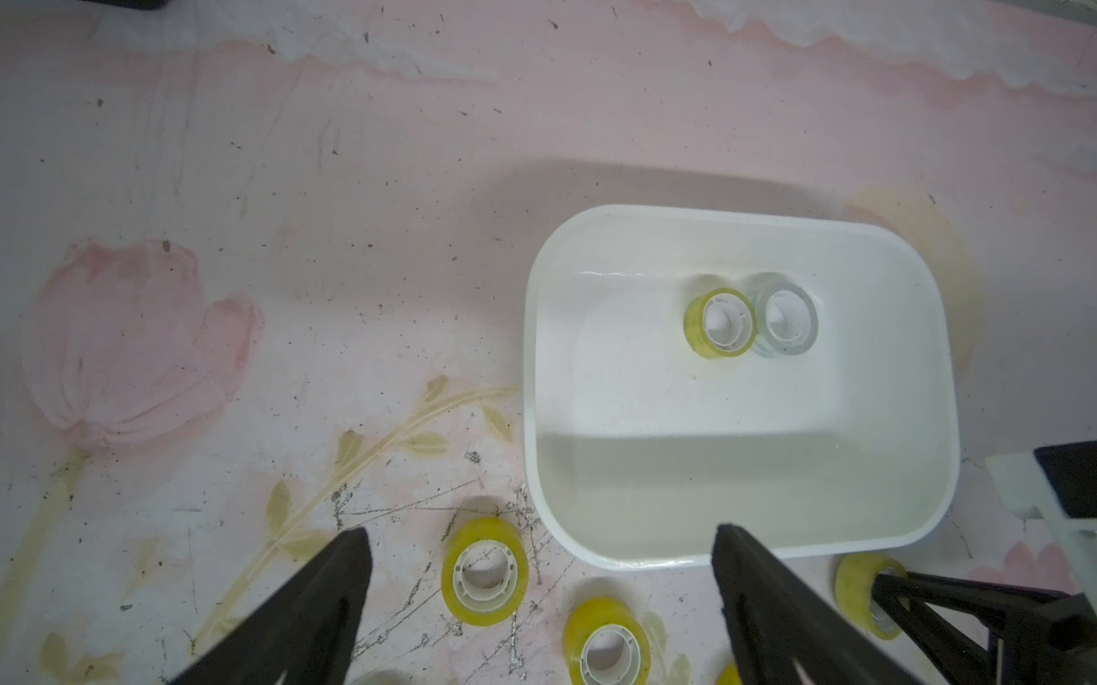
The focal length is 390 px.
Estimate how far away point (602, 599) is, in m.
0.234
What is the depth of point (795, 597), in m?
0.071
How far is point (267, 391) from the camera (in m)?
0.218
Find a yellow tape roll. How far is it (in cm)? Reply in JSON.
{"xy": [477, 605], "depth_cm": 21.2}
